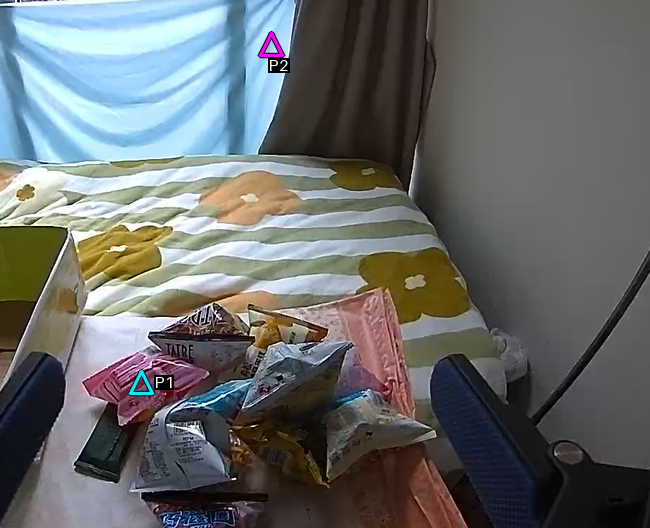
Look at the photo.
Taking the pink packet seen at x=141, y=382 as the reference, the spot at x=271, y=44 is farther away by 106.9 centimeters.
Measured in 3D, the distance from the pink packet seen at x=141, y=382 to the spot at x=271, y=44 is 142.4 centimeters.
